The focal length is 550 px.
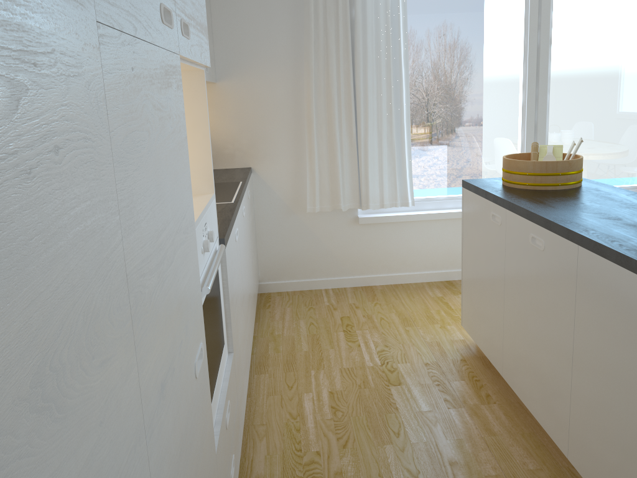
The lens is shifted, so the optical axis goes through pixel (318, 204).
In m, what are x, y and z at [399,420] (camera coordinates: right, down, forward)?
(0.36, 0.97, 2.46)

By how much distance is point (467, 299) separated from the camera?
304 centimetres

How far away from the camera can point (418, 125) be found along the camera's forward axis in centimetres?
407

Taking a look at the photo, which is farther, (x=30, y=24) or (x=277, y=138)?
(x=277, y=138)

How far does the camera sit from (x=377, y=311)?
12.1 ft

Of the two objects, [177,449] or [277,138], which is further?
[277,138]

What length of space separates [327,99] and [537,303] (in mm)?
2149

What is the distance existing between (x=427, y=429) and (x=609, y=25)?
3.26m

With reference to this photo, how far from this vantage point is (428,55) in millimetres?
3975

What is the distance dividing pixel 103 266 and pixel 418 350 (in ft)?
8.80

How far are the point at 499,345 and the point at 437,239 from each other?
159 cm

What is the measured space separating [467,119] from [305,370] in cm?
224

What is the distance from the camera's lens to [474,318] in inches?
116

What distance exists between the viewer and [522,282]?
2.31 meters

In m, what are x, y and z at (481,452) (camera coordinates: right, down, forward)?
(0.66, 1.00, 2.22)

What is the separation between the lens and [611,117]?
4.16 meters

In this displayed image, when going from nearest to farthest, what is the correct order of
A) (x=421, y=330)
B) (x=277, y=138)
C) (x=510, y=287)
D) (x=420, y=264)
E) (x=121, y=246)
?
(x=121, y=246) < (x=510, y=287) < (x=421, y=330) < (x=277, y=138) < (x=420, y=264)

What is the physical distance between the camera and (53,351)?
0.52 metres

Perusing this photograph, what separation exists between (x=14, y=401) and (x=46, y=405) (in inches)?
2.5

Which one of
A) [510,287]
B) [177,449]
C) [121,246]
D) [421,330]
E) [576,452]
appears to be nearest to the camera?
[121,246]

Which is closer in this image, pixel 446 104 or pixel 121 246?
pixel 121 246

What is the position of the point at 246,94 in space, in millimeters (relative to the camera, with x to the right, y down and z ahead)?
(-506, -764, 3847)

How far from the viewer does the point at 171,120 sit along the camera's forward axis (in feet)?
3.74
